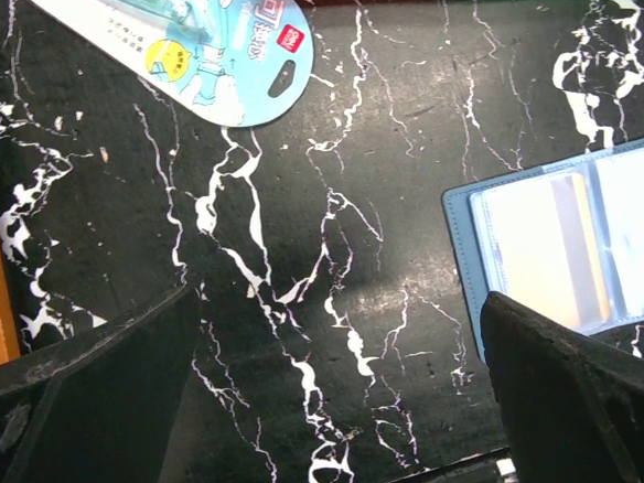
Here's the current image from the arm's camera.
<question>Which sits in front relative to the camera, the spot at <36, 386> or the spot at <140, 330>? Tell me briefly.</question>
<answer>The spot at <36, 386>, it seems.</answer>
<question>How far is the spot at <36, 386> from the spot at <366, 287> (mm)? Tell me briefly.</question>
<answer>207 millimeters or so.</answer>
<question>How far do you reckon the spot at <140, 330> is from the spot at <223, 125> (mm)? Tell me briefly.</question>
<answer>That's roughly 172 millimeters.</answer>
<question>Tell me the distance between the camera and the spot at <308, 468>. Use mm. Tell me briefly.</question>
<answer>About 283 millimeters from the camera.</answer>
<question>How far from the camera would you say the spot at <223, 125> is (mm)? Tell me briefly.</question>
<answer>Close to 261 millimeters.</answer>
